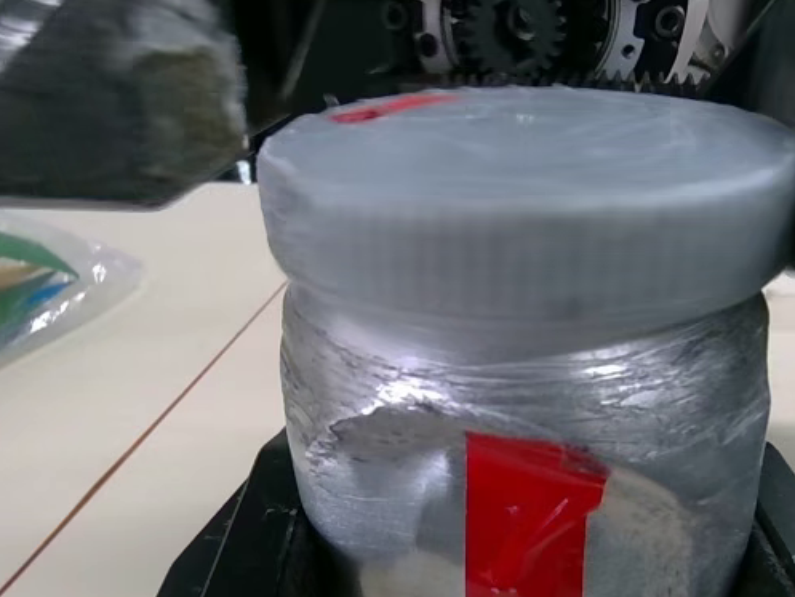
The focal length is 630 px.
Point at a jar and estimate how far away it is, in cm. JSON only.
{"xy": [528, 519], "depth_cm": 5.6}
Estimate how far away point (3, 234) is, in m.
0.352
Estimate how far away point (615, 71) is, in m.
0.094
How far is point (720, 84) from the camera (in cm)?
7.7
